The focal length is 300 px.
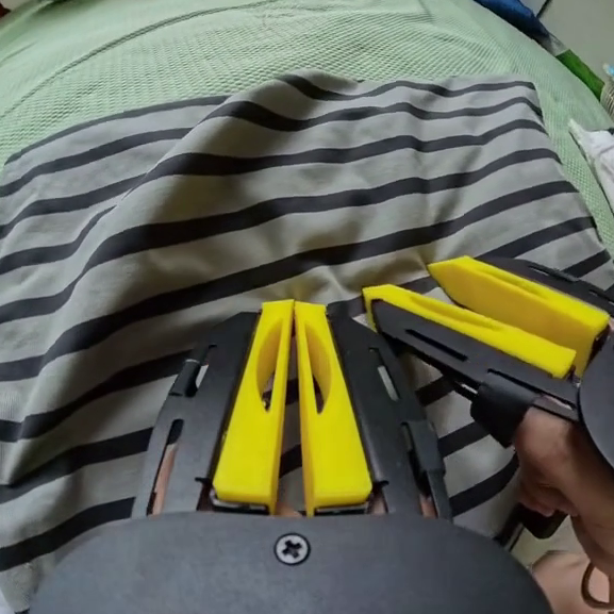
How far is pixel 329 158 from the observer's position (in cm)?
22.0

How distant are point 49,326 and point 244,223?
14.8 cm

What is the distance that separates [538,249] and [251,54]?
38.0 cm

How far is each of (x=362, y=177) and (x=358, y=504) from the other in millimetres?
220

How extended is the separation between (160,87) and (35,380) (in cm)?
30.9

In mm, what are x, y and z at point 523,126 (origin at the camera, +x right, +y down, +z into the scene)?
(241, -204, 247)

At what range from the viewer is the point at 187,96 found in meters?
0.247

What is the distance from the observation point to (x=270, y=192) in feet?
0.652

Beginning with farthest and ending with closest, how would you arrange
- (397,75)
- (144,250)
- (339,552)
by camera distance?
(397,75), (144,250), (339,552)

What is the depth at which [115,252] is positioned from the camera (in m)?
0.150

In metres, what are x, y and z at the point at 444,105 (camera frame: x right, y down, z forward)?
(0.153, -0.224, 0.270)

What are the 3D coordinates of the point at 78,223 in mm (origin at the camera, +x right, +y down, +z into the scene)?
(-169, -64, 178)

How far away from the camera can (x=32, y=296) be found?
155 millimetres

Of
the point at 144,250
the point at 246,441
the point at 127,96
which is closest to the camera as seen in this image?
the point at 246,441

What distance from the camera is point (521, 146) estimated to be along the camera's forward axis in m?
0.243

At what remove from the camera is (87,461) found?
142 millimetres

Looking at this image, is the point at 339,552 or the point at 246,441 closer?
the point at 339,552

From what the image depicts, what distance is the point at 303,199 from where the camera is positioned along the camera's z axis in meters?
0.203

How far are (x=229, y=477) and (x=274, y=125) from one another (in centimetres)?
23.0

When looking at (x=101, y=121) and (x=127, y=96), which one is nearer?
(x=101, y=121)

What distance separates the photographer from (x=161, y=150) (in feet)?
0.647

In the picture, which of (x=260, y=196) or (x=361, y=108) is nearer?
(x=260, y=196)

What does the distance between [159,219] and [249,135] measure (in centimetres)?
9.0
